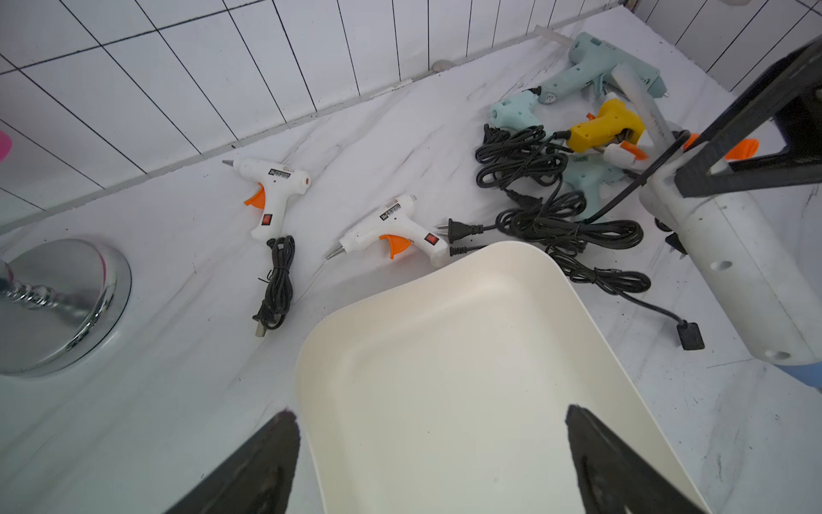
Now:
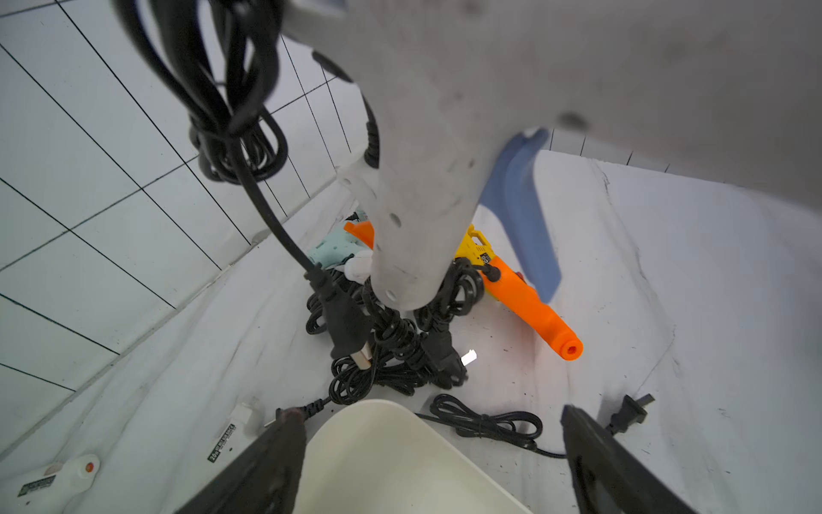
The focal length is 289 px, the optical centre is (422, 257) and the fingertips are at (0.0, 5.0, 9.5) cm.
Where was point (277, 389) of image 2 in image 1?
[434, 202]
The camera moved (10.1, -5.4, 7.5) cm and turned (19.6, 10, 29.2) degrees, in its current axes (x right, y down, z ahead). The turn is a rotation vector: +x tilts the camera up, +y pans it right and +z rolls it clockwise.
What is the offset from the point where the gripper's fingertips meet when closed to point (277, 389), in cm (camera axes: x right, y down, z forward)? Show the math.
In image 1: (434, 202)
Lens distortion: small
Without the rotation = (434, 202) rotated by (-19.6, -10, -29.2) degrees = (381, 312)
Shift in x = 381 - 277 = 104 px
Pixels from centre = 381 - 422 = -41 px
Depth = (focal length * move right - pixels from centre * move ahead) / shift = (289 * 10.1 - (-41) * 7.5) / 104 = (2918.9 - (-307.5)) / 104 = 3226.4 / 104 = 31.0 cm
Right of the camera ≈ -15.6 cm
Down from the camera ≈ 13.4 cm
From the fingertips = (right, down, depth) - fingertips = (-15.6, 13.4, 31.0) - (0.0, 5.0, 9.5) = (-15.6, 8.4, 21.5) cm
Between the fingers? no
